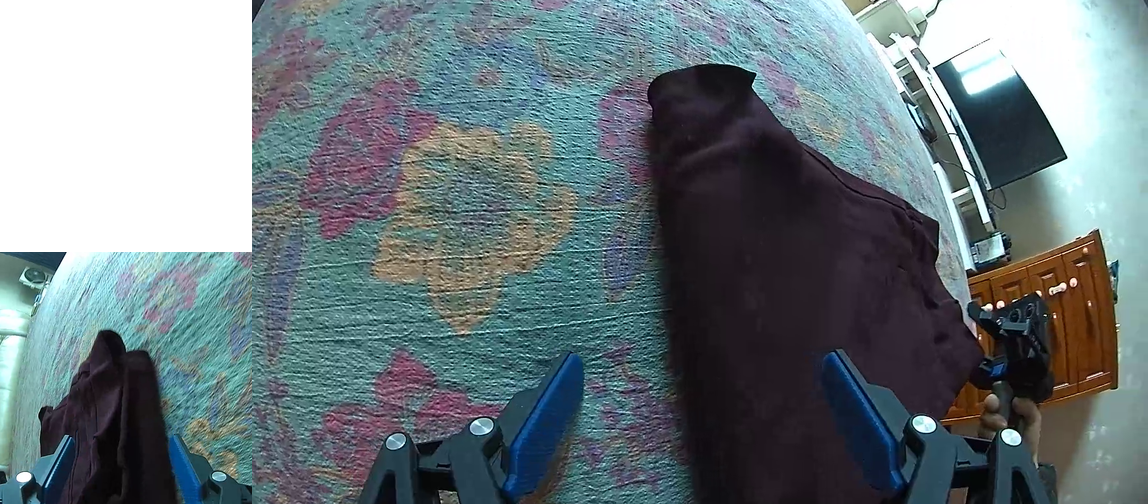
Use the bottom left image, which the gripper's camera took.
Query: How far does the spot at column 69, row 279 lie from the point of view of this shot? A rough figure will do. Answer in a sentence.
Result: Looking through the camera, the spot at column 69, row 279 is about 29 inches away.
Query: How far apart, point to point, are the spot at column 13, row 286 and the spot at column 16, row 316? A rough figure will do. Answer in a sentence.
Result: The straight-line distance between the spot at column 13, row 286 and the spot at column 16, row 316 is 45 inches.
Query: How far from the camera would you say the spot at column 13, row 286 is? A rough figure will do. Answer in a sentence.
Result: The distance between the lens and the spot at column 13, row 286 is 106 inches.
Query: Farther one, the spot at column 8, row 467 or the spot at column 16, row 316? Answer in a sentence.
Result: Checking the spot at column 8, row 467 against the spot at column 16, row 316, the farther from the camera turns out to be the spot at column 16, row 316.
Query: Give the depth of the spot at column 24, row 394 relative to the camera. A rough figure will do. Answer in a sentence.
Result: In this image, the depth of the spot at column 24, row 394 is roughly 43 inches.
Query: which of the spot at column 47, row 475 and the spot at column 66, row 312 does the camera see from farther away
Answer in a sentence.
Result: Between the spot at column 66, row 312 and the spot at column 47, row 475, the one that lies farther from the camera is the spot at column 66, row 312.
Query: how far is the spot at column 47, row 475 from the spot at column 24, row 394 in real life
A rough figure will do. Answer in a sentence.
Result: The segment joining the spot at column 24, row 394 and the spot at column 47, row 475 has a length of 46 inches.
